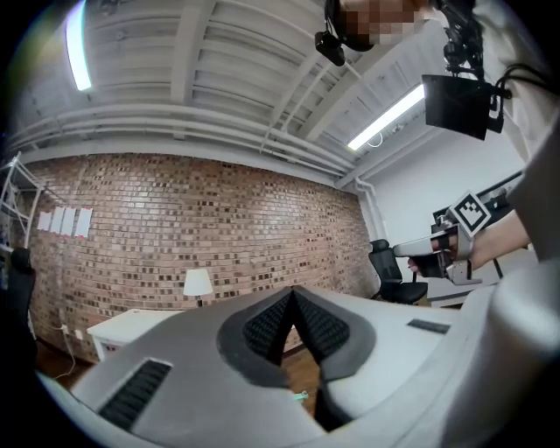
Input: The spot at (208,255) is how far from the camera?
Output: 106.7 cm
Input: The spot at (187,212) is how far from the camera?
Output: 107.2 cm
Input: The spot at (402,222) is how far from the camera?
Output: 203.3 cm
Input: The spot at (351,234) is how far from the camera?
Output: 222.5 cm
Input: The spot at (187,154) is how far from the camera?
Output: 119.6 cm
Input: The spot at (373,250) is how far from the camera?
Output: 159.2 cm
